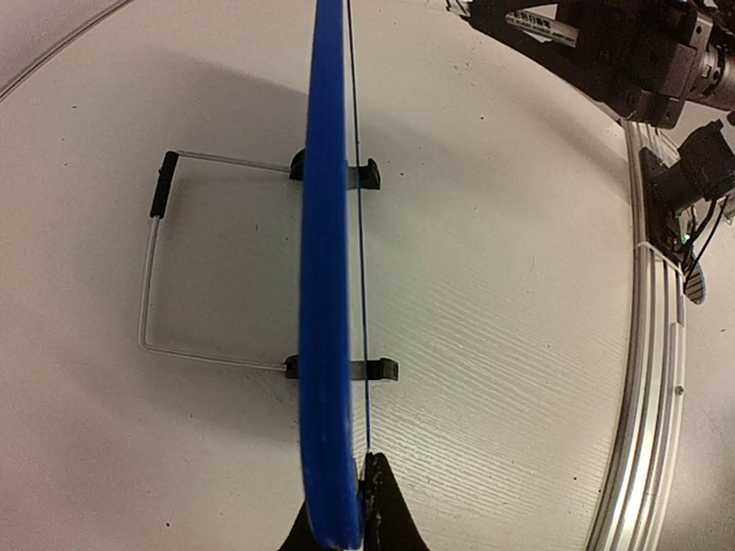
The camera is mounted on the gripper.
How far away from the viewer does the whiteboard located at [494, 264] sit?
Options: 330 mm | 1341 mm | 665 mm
330 mm
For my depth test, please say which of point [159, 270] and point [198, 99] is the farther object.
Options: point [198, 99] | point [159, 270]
point [198, 99]
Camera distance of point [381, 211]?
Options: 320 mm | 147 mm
320 mm
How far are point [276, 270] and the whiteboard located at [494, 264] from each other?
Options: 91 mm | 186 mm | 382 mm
186 mm
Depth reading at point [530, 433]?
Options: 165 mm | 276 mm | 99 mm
276 mm
